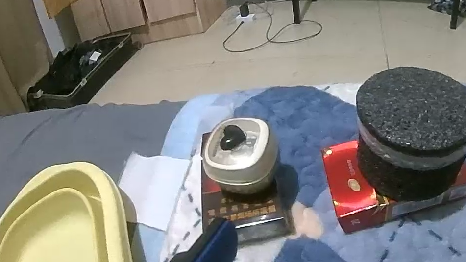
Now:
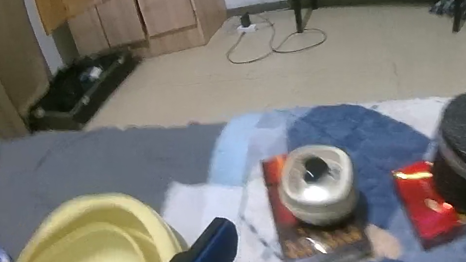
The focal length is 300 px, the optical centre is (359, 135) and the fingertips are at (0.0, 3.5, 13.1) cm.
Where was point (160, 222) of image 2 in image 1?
[111, 185]
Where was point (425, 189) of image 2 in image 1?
[350, 168]
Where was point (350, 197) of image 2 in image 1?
[266, 168]
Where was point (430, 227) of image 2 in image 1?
[348, 208]
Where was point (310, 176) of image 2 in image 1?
[227, 144]
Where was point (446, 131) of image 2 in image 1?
[360, 105]
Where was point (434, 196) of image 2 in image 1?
[357, 176]
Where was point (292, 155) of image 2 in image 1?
[219, 125]
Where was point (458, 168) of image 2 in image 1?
[370, 143]
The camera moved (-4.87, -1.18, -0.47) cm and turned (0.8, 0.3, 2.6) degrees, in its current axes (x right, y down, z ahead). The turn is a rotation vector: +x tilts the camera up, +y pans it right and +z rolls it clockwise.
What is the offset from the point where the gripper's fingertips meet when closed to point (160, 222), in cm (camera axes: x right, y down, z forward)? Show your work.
Same point in image 1: (111, 185)
Lens distortion: too large to triangulate
Depth by eye ~ 17.4 cm
Right of the camera ~ -14.2 cm
Down from the camera ~ 6.2 cm
From the fingertips = (right, down, depth) - fingertips = (-14.2, 6.2, 17.4) - (0.0, 3.5, 13.1) = (-14.2, 2.7, 4.3) cm
Would closing now pinch that exact spot? no
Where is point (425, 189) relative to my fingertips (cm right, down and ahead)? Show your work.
Same point in image 1: (350, 168)
Lens distortion: small
Corrected for the turn = (350, 168) rotated by (-0.8, -0.3, -2.6) degrees = (350, 173)
Parallax in x = 350 - 425 = -75 px
Pixels from centre = 350 - 359 = -9 px
Depth = (focal length * move right - pixels from centre * move ahead) / parallax = (300 * (-4.87) - (-9) * (-0.47)) / (-75) = (-1461 - 4.23) / (-75) = -1465.23 / (-75) = 19.5 cm
Right of the camera = (x - centre x) * depth / focal length = (425 - 359) * 19.5 / 300 = 4.3 cm
Down from the camera = (y - centre y) * depth / focal length = (189 - 135) * 19.5 / 300 = 3.5 cm
From the fingertips = (right, down, depth) - fingertips = (4.3, 3.5, 19.5) - (0.0, 3.5, 13.1) = (4.3, 0.0, 6.4) cm
Would closing now pinch that exact spot? no
